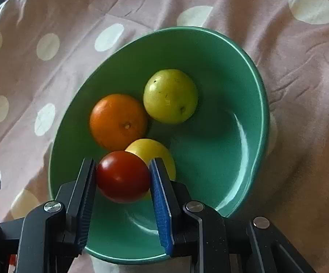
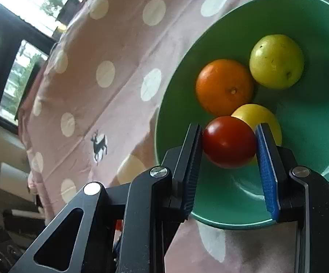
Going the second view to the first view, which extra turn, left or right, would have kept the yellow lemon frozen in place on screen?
left

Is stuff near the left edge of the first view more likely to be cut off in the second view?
no

